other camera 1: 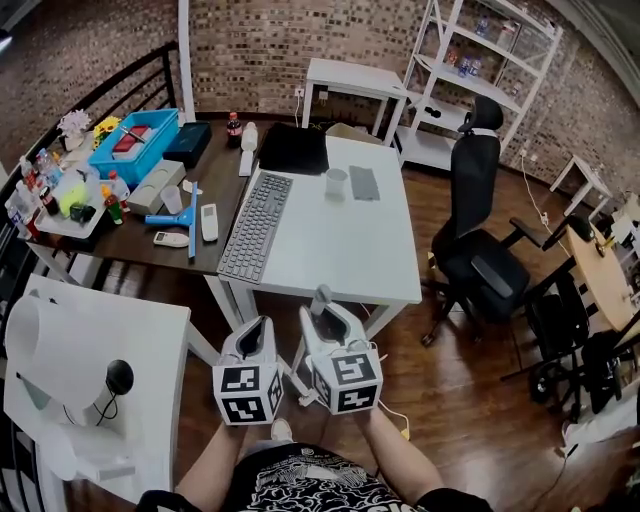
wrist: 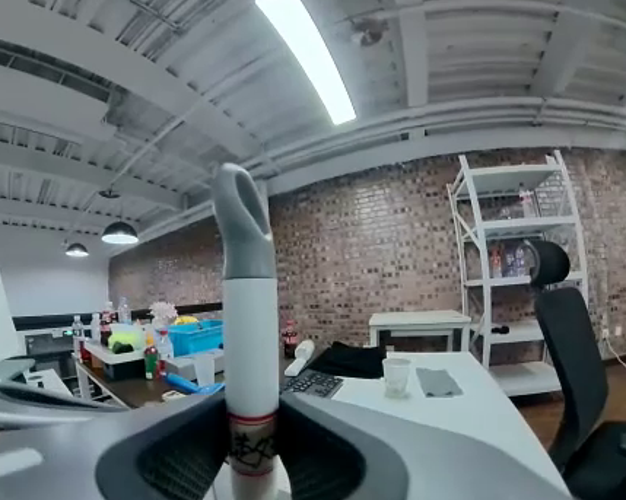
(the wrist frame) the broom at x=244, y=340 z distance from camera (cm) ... 8
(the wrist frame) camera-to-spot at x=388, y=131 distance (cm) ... 224
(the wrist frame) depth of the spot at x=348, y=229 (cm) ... 254
